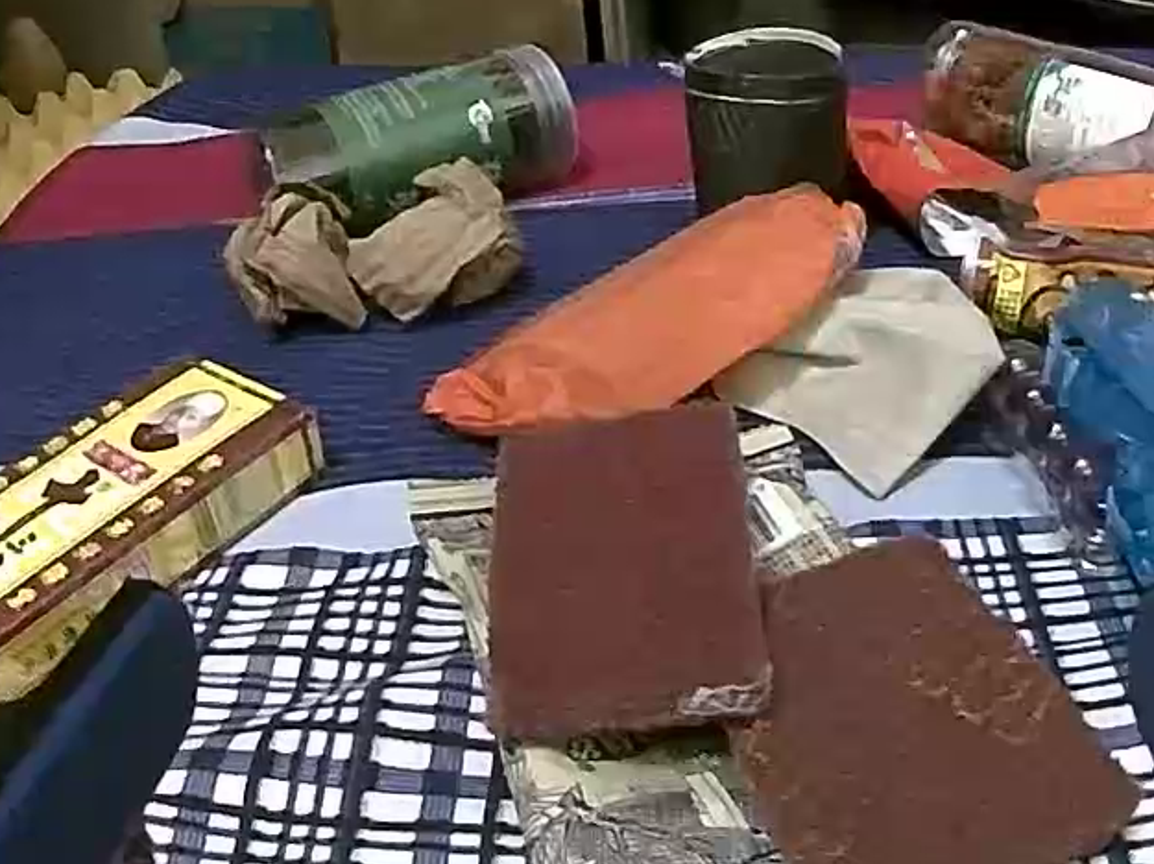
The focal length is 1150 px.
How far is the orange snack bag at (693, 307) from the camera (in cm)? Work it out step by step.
True size ≈ 13.5 cm
Edge pixels: (473, 434), (857, 213)
Apparent size = √((857 − 473)² + (434 − 213)²) = 443 px
Depth = focal length × true size / apparent size = 1150 × 13.5 / 443 = 35.0 cm
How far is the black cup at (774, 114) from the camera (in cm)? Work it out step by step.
True size ≈ 5.4 cm
Edge pixels: (689, 123), (845, 107)
Apparent size = √((845 − 689)² + (123 − 107)²) = 157 px
Depth = focal length × true size / apparent size = 1150 × 5.4 / 157 = 39.6 cm
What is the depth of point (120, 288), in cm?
41.6
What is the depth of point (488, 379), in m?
0.333
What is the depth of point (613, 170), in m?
0.490
